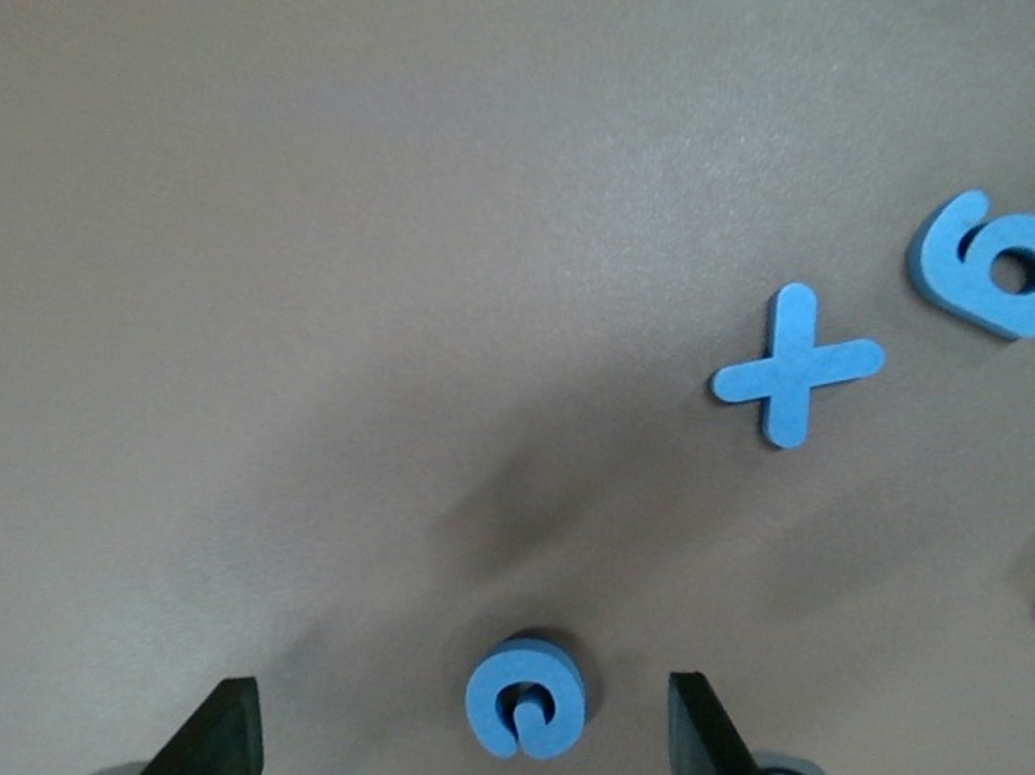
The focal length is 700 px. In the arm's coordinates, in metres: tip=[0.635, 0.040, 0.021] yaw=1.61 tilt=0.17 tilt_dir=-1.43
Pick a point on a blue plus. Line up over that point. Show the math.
Blue plus: at (781, 381)
Where the gripper would land: (480, 653)
Offset right in the image ≈ 0.072 m
Offset up in the image ≈ 0.071 m
Image right, in the arm's axes = (cos(yaw), sin(yaw)) = (cos(1.61), sin(1.61)) = (-0.039, 0.999)
Image up, in the arm's axes = (-sin(yaw), cos(yaw)) = (-0.999, -0.039)
Move = offset right · image right + offset up · image up = 0.072 · (-0.039, 0.999) + 0.071 · (-0.999, -0.039) = (-0.074, 0.069) m
New position = tip + move = (0.635, 0.040) + (-0.074, 0.069) = (0.561, 0.109) m
Distance to move = √((-0.074)² + 0.069²) = 0.101 m
Already lined up (within 0.02 m)? 0.101 ≥ 0.02, so no
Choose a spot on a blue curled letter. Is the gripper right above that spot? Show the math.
Blue curled letter: at (951, 255)
Where the gripper would land: (480, 653)
Offset right in the image ≈ 0.107 m
Offset up in the image ≈ 0.099 m
Image right, in the arm's axes = (cos(yaw), sin(yaw)) = (cos(1.61), sin(1.61)) = (-0.039, 0.999)
Image up, in the arm's axes = (-sin(yaw), cos(yaw)) = (-0.999, -0.039)
Move = offset right · image right + offset up · image up = 0.107 · (-0.039, 0.999) + 0.099 · (-0.999, -0.039) = (-0.103, 0.103) m
New position = tip + move = (0.635, 0.040) + (-0.103, 0.103) = (0.532, 0.143) m
Distance to move = √((-0.103)² + 0.103²) = 0.146 m
Lined up (within 0.02 m)? 0.146 ≥ 0.02, so no
